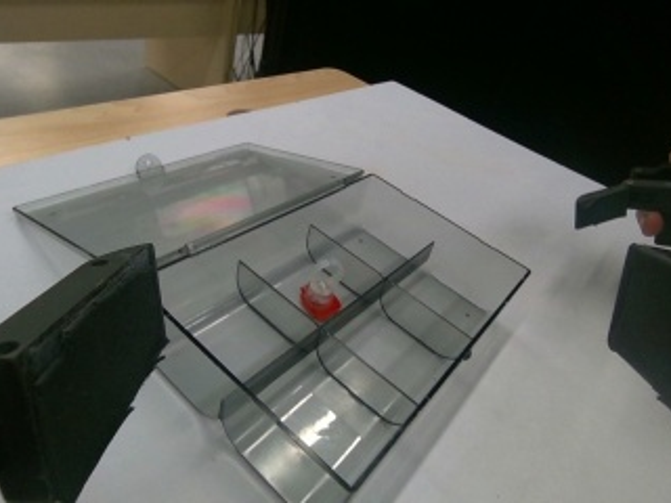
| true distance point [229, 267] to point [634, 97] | 902 millimeters |
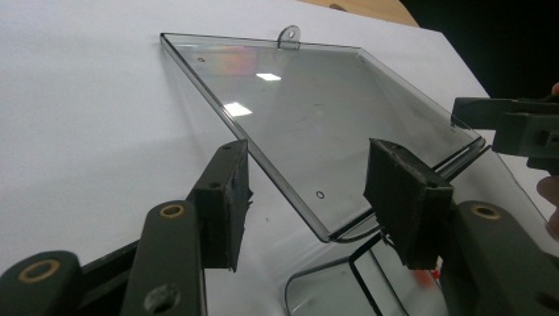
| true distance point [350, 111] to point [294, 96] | 48 millimeters |
